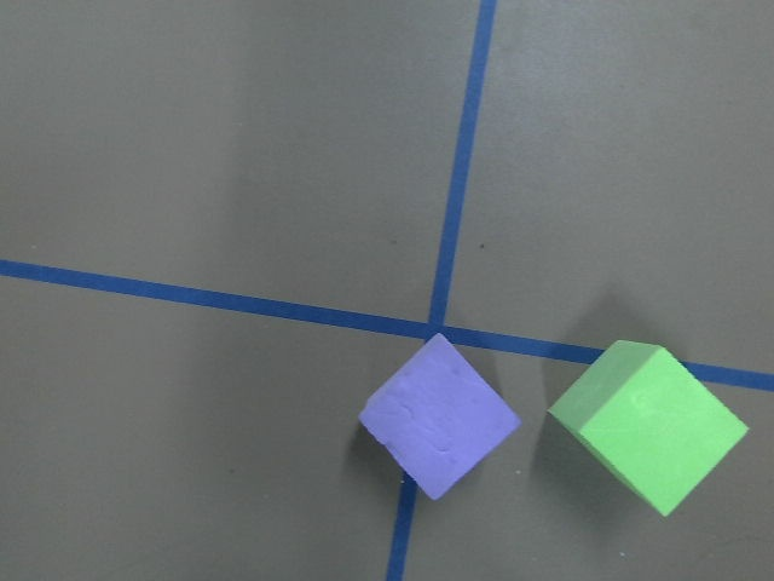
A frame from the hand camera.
(1) With x set to the purple cube at column 437, row 414's center column, would img[:, :x] contain the green cube at column 637, row 408's center?
Solution: no
(2) Looking at a see-through print of this image from behind, is the green cube at column 637, row 408 to the right or left of the purple cube at column 437, row 414?
Solution: left
